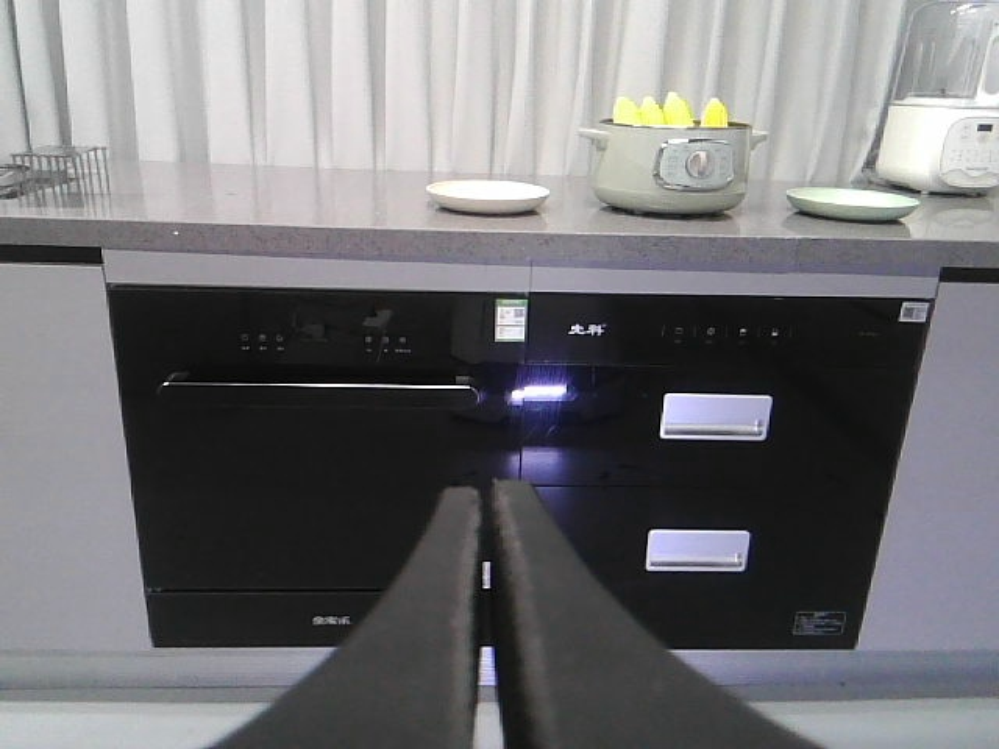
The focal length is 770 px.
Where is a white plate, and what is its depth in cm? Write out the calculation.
Position in the image: (501, 202)
Opposite edges: (431, 196), (547, 196)
Apparent size = 547 − 431 = 116 px
Physical size ≈ 17.4 cm
Distance from the camera = focal length × physical size / apparent size = 770 × 17.4 / 116 = 115.5 cm
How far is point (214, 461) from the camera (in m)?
1.15
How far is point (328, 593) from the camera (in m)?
1.24
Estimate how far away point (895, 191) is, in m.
1.57
